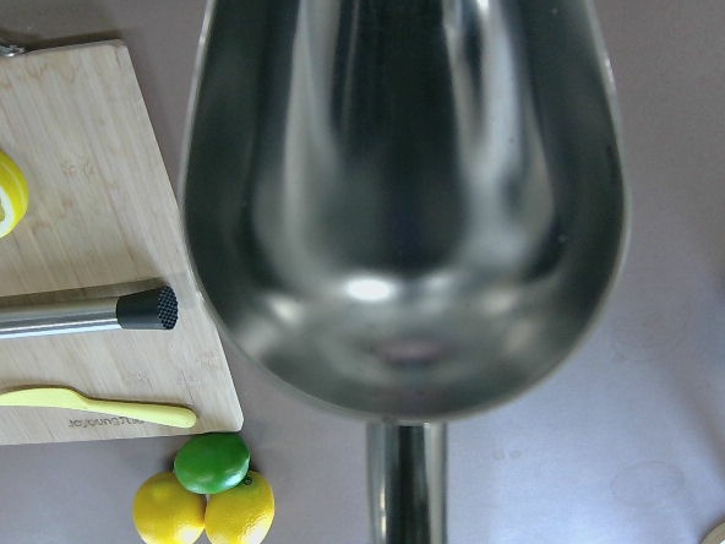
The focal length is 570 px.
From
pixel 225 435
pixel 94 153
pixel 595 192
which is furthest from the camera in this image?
pixel 225 435

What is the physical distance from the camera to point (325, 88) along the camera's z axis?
154 mm

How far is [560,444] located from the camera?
1.730 ft

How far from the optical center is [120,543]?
0.624 m

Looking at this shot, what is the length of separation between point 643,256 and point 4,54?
44.9cm

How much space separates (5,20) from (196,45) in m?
0.116

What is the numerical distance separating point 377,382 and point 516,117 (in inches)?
3.27

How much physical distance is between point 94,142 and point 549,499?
518 mm

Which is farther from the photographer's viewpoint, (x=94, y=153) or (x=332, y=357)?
(x=94, y=153)

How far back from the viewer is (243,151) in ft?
0.516

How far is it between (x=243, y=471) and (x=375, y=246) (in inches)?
16.09

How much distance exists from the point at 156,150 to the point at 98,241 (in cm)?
8.3

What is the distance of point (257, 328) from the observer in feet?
0.498

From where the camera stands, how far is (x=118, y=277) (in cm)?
41.7

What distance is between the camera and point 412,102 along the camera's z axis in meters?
0.153

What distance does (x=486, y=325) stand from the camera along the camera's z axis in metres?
0.153

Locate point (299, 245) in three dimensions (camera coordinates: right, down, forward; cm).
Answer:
(-1.7, -0.7, 15.5)

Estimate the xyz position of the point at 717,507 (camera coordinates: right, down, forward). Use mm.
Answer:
(357, 237, 573)

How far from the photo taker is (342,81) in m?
0.153

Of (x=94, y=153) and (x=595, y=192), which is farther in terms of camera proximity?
(x=94, y=153)

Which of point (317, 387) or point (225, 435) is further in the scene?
point (225, 435)

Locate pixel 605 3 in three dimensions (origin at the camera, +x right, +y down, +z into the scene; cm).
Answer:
(14.1, -15.7, 33.0)

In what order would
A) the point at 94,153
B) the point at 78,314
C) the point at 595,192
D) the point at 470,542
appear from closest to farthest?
the point at 595,192, the point at 94,153, the point at 78,314, the point at 470,542
